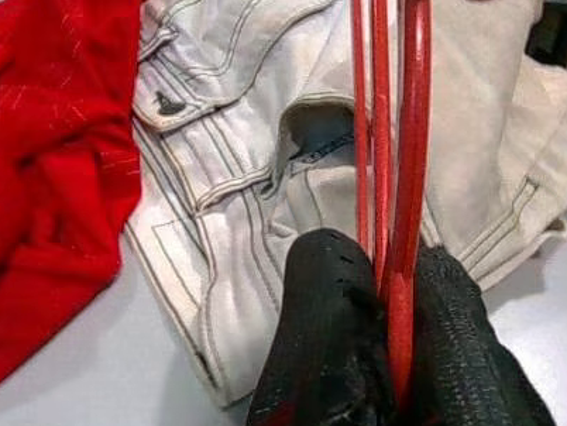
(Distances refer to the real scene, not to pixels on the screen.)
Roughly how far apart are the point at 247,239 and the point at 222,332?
59 mm

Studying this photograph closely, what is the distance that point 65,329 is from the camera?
250 mm

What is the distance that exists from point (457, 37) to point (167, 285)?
0.189m

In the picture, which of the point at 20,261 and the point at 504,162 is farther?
the point at 504,162

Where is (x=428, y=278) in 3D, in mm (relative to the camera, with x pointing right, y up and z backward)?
(19, -9, -75)

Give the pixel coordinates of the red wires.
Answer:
[391, 150]

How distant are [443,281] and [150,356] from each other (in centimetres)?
18.8

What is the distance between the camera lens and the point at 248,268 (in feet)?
0.762

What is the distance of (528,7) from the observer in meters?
0.314

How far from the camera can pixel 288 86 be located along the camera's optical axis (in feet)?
1.112

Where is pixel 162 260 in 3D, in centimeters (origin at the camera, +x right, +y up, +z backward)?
(-5.9, -2.3, -28.5)

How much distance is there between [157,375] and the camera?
23.2 cm

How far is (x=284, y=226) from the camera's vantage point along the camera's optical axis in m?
0.242

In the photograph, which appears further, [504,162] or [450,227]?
[504,162]

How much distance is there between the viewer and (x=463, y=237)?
24.8 cm

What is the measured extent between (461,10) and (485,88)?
53mm

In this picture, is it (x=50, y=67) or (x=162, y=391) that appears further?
(x=50, y=67)

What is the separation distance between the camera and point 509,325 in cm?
26.5
